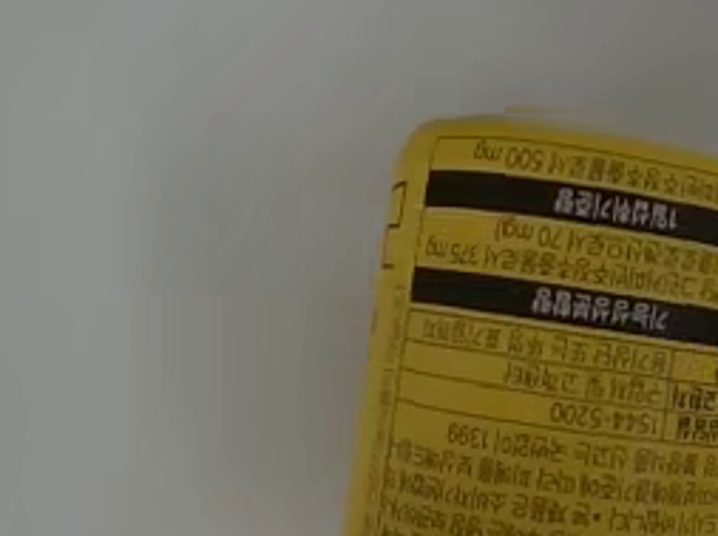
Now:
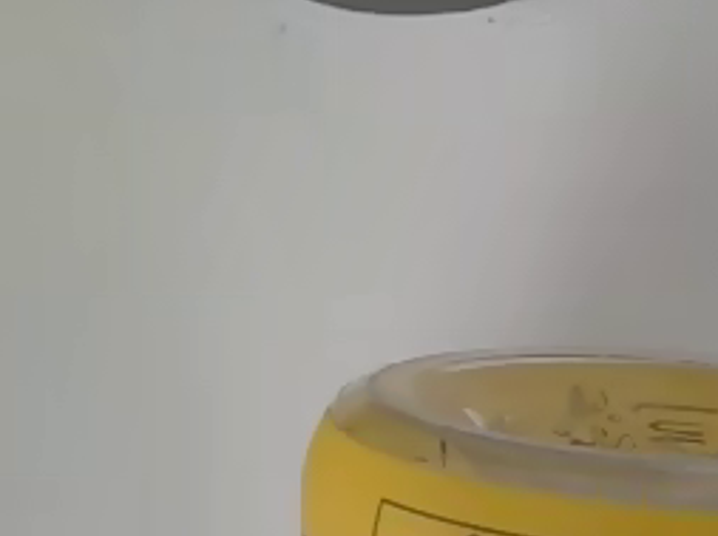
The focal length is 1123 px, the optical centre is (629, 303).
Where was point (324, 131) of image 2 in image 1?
[87, 41]
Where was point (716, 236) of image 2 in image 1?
[607, 58]
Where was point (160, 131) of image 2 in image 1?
out of view
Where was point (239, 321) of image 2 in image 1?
[56, 308]
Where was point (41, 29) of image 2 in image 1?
out of view
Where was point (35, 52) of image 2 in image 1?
out of view
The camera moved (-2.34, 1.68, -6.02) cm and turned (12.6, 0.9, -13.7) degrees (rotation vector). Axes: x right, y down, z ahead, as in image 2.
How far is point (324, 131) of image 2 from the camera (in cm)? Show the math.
Match in image 1: (87, 41)
Lens distortion: small
Corrected for the turn = (87, 41) rotated by (-12.6, -0.9, 13.7) degrees = (133, 171)
Parallax in x = 133 - 324 = -191 px
Pixels from centre = 133 - 629 = -496 px
Depth = (focal length * move right - pixels from centre * move ahead) / parallax = (1123 * (-2.34) - (-496) * (-6.02)) / (-191) = (-2627.82 - 2985.92) / (-191) = -5613.74 / (-191) = 29.4 cm
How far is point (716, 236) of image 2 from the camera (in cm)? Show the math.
Match in image 1: (607, 58)
Lens distortion: small
Corrected for the turn = (607, 58) rotated by (-12.6, -0.9, 13.7) degrees = (618, 306)
Parallax in x = 618 - 716 = -98 px
Pixels from centre = 618 - 629 = -11 px
Depth = (focal length * move right - pixels from centre * move ahead) / parallax = (1123 * (-2.34) - (-11) * (-6.02)) / (-98) = (-2627.82 - 66.22) / (-98) = -2694.04 / (-98) = 27.5 cm
